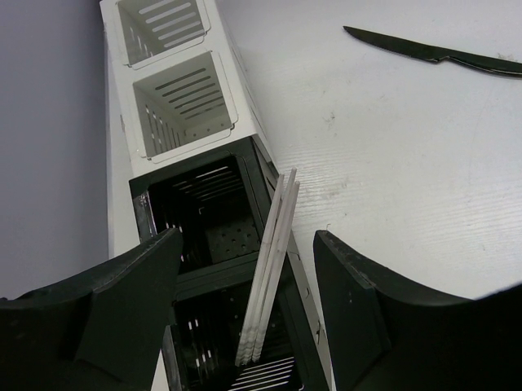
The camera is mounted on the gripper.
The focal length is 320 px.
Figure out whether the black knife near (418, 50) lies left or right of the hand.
right
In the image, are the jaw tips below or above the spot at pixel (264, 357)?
above
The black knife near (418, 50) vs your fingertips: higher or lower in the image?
higher
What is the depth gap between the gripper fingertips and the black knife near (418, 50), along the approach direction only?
about 280 millimetres
